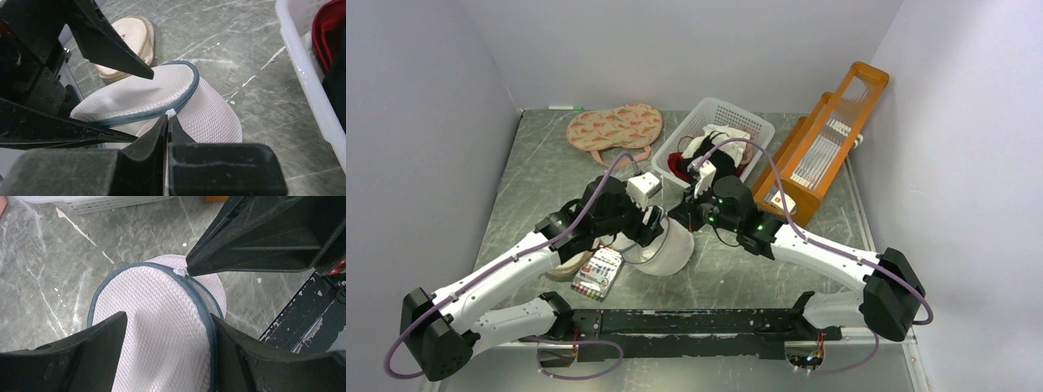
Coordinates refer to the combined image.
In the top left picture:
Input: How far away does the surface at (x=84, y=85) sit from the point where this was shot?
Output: roughly 47.8 centimetres
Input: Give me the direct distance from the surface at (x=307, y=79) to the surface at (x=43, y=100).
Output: roughly 25.5 centimetres
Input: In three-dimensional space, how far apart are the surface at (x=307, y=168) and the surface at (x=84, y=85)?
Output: roughly 51.2 centimetres
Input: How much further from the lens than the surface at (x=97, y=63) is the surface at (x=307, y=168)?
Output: roughly 6.0 centimetres
